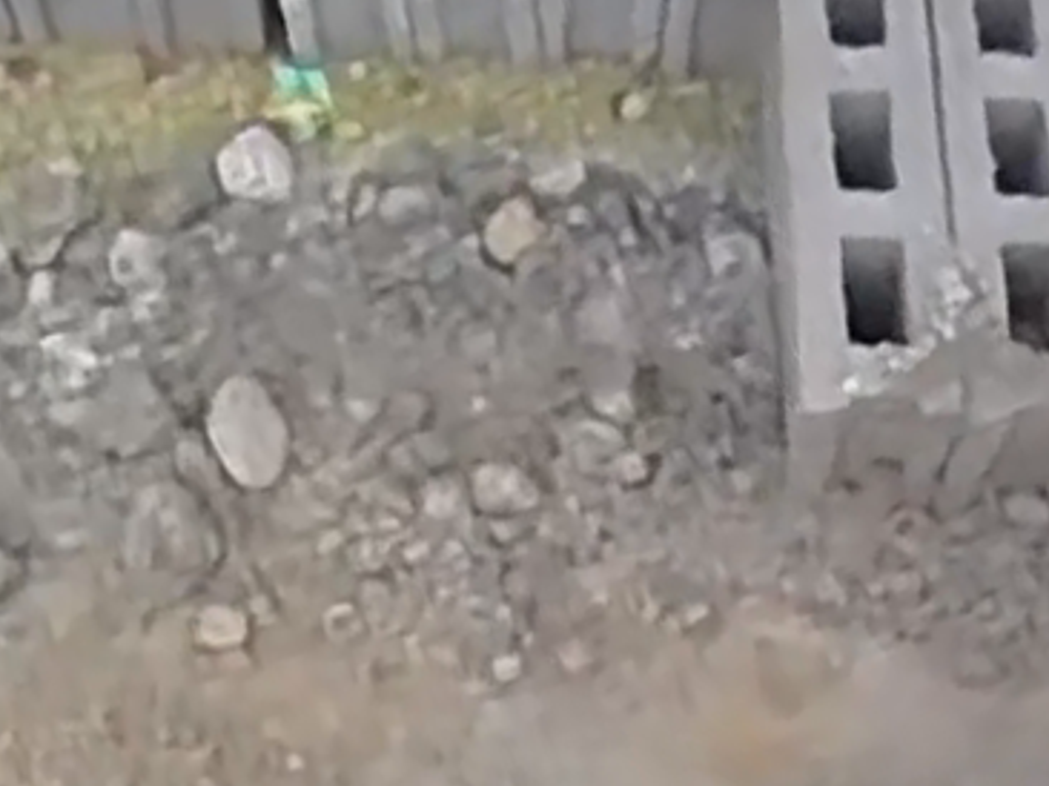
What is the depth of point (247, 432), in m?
1.247
